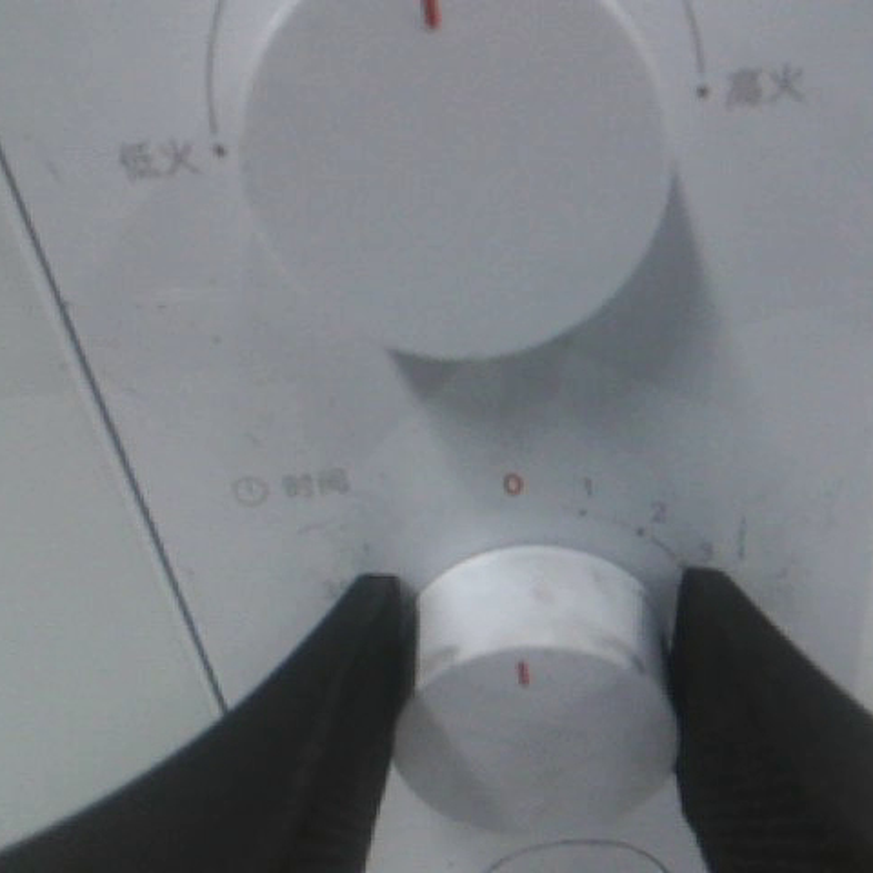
Aligning the claw with the larger power knob in the gripper's own frame takes 0.3 inches to the left and 2.5 inches up.
The camera depth at the larger power knob is 3.1 inches.
